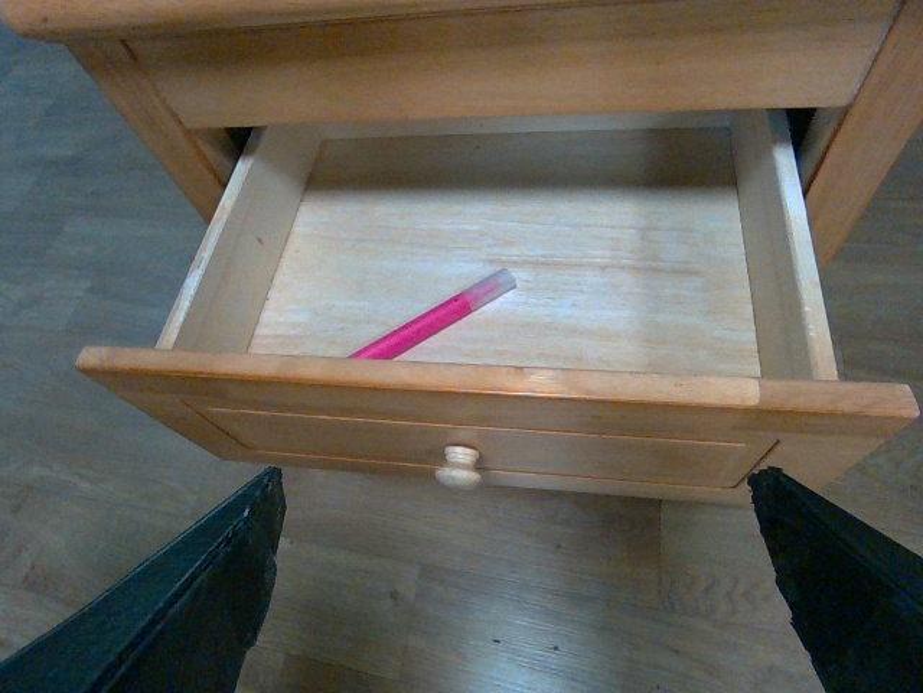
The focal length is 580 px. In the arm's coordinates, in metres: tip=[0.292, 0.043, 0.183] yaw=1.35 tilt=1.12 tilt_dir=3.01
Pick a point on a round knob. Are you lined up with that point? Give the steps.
Round knob: at (457, 464)
Spot straight below the gripper: (564, 684)
Gap right in the picture: about -0.041 m
Gap up in the picture: about 0.080 m
Picture right, in the arm's axes = (cos(yaw), sin(yaw)) = (cos(1.35), sin(1.35)) = (0.219, 0.976)
Picture up, in the arm's axes = (-sin(yaw), cos(yaw)) = (-0.976, 0.219)
Move = gap right * picture right + gap up * picture up = -0.041 * (0.219, 0.976) + 0.080 * (-0.976, 0.219) = (-0.087, -0.022) m
Target = tip + move = (0.292, 0.043) + (-0.087, -0.022) = (0.205, 0.021) m
Length of the move = sqrt((-0.087)^2 + (-0.022)^2) = 0.090 m
Lined up (within 0.02 m)? 0.090 >= 0.02, so no
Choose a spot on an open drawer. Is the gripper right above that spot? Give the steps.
Open drawer: at (606, 449)
Spot straight below the gripper: (564, 684)
Gap right in the picture: about 0.034 m
Gap up in the picture: about 0.078 m
Picture right, in the arm's axes = (cos(yaw), sin(yaw)) = (cos(1.35), sin(1.35)) = (0.219, 0.976)
Picture up, in the arm's axes = (-sin(yaw), cos(yaw)) = (-0.976, 0.219)
Move = gap right * picture right + gap up * picture up = 0.034 * (0.219, 0.976) + 0.078 * (-0.976, 0.219) = (-0.069, 0.050) m
Target = tip + move = (0.292, 0.043) + (-0.069, 0.050) = (0.223, 0.093) m
Length of the move = sqrt((-0.069)^2 + 0.050^2) = 0.085 m
Lined up (within 0.02 m)? 0.085 >= 0.02, so no
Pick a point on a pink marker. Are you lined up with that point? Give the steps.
Pink marker: at (429, 319)
Spot straight below the gripper: (564, 684)
Gap right in the picture: about -0.065 m
Gap up in the picture: about 0.189 m
Picture right, in the arm's axes = (cos(yaw), sin(yaw)) = (cos(1.35), sin(1.35)) = (0.219, 0.976)
Picture up, in the arm's axes = (-sin(yaw), cos(yaw)) = (-0.976, 0.219)
Move = gap right * picture right + gap up * picture up = -0.065 * (0.219, 0.976) + 0.189 * (-0.976, 0.219) = (-0.199, -0.022) m
Target = tip + move = (0.292, 0.043) + (-0.199, -0.022) = (0.093, 0.021) m
Length of the move = sqrt((-0.199)^2 + (-0.022)^2) = 0.200 m
Lined up (within 0.02 m)? 0.200 >= 0.02, so no
